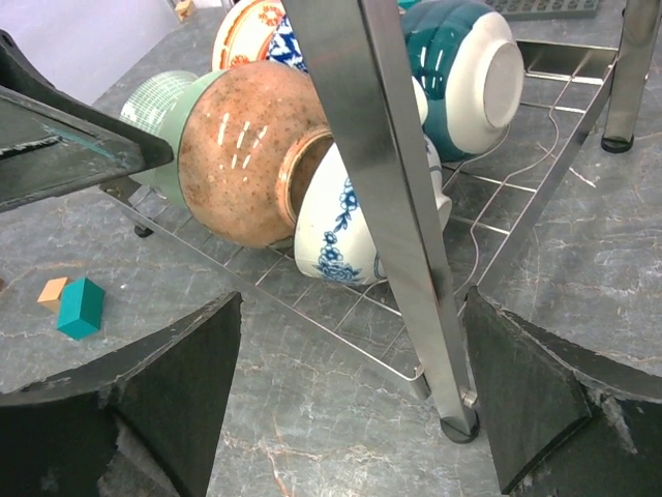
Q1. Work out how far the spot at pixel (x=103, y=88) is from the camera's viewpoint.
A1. approx. 0.830 meters

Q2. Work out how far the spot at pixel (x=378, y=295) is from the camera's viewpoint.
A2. approx. 0.341 meters

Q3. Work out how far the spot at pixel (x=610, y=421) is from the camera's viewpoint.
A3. approx. 0.061 meters

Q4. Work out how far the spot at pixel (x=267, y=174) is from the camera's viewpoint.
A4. approx. 0.263 meters

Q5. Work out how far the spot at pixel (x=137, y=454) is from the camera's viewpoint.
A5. approx. 0.080 meters

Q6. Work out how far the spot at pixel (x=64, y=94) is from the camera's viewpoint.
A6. approx. 0.264 meters

